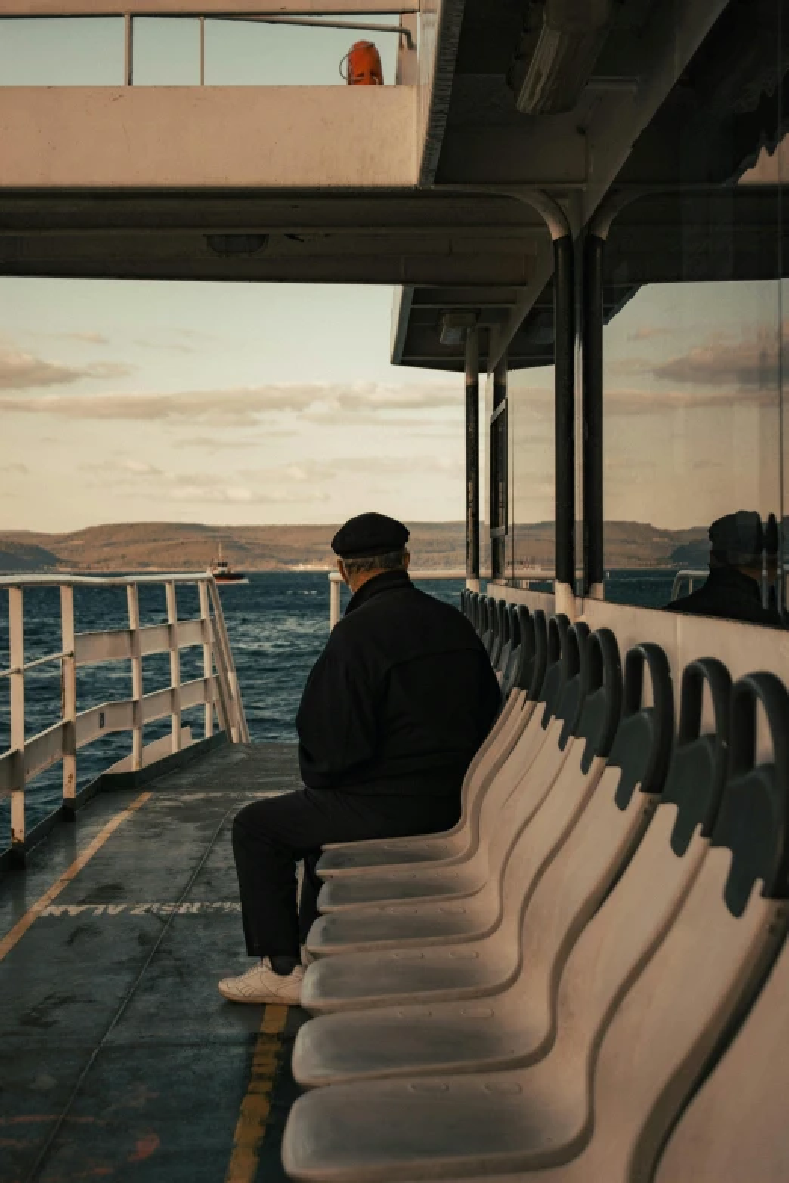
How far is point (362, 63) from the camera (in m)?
4.984
